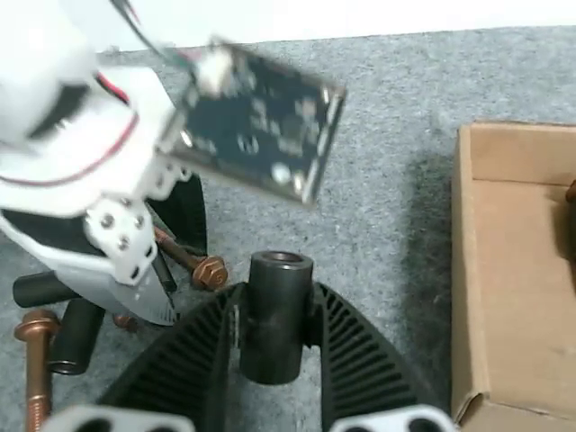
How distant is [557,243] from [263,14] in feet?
1.05

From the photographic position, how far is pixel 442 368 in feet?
0.59

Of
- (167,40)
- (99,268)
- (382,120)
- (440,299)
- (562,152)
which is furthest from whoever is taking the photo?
(167,40)

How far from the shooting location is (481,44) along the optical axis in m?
0.36

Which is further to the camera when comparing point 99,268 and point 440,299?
point 440,299

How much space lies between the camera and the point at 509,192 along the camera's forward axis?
9.44 inches

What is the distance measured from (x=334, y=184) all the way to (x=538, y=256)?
120 mm

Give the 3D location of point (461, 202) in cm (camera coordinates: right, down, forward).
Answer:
(7.7, -0.7, 19.3)

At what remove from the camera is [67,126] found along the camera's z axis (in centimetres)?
13.3

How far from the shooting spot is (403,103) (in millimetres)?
312

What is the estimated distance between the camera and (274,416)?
173 millimetres

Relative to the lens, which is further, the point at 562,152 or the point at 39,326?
the point at 562,152

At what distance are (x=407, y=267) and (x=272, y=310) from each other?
0.383ft

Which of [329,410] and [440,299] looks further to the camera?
[440,299]

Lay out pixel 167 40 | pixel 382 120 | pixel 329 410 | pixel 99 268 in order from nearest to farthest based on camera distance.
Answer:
pixel 329 410 → pixel 99 268 → pixel 382 120 → pixel 167 40

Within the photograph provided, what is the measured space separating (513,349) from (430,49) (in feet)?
0.90

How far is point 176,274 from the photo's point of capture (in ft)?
0.75

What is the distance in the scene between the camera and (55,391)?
7.50 inches

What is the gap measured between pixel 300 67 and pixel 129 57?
0.18m

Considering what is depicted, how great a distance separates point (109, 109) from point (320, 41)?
0.980 feet

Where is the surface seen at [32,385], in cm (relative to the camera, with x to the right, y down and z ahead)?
(-12.1, 7.7, 18.5)

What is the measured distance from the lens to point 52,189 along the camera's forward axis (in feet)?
0.43

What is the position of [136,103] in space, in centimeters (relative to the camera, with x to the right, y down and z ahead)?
(-5.7, -4.0, 14.3)
